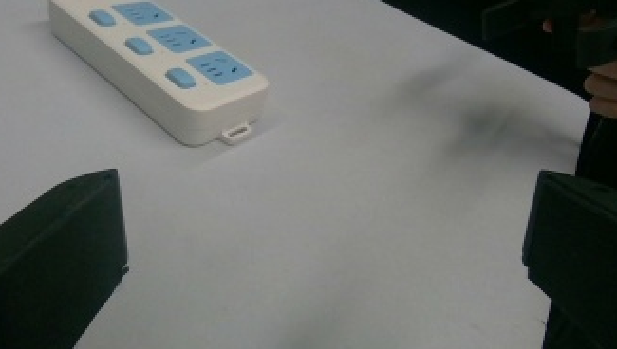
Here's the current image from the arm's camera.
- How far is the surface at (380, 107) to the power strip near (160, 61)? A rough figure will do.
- 19 cm.
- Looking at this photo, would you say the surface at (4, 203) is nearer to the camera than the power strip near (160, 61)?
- Yes.
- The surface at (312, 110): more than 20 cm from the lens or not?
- Yes.
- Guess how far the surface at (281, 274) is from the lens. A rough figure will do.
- 20 cm.
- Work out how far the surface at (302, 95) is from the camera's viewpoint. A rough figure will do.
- 33 cm.
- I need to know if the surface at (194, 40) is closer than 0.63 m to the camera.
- Yes.
